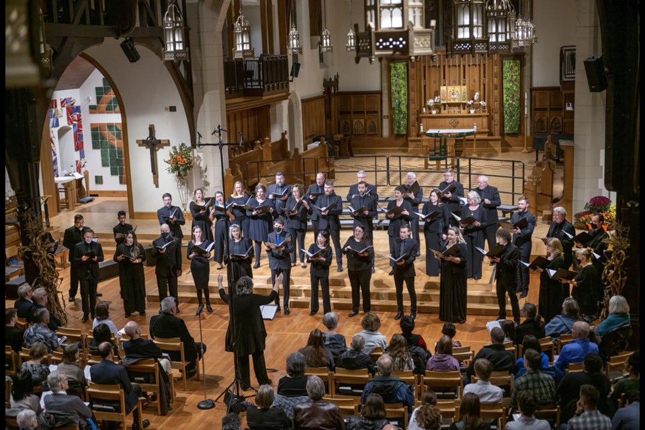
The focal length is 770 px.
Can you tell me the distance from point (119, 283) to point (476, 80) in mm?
16906

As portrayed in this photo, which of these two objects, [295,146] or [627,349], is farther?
[295,146]

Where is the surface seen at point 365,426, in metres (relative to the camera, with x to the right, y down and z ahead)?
(0.37, 1.80, 6.58)

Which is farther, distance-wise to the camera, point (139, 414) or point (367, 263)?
point (367, 263)

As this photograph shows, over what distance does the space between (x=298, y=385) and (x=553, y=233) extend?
19.5 feet

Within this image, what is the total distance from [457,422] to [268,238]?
7247 millimetres

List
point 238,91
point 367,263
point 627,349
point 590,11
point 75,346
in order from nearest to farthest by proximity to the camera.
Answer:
point 75,346 → point 627,349 → point 367,263 → point 590,11 → point 238,91

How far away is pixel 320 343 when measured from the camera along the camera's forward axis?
8492 millimetres

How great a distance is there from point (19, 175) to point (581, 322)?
8786 mm

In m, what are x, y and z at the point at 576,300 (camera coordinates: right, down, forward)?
(3.33, 1.13, 10.17)

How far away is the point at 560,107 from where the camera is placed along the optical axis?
86.8 feet

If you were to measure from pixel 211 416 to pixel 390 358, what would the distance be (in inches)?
109

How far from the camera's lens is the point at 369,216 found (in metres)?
13.5

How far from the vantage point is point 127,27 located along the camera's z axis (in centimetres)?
1453

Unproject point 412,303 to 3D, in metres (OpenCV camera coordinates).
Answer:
(1.42, 1.39, 12.19)

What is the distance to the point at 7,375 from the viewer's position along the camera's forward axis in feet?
27.6

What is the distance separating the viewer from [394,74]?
28.0 meters

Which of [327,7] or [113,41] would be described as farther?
[327,7]

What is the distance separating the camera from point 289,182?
20.6 m

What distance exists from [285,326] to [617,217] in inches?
204

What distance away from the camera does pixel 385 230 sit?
16359mm

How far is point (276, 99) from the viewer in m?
21.1

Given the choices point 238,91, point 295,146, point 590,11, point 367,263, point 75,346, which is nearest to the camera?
point 75,346
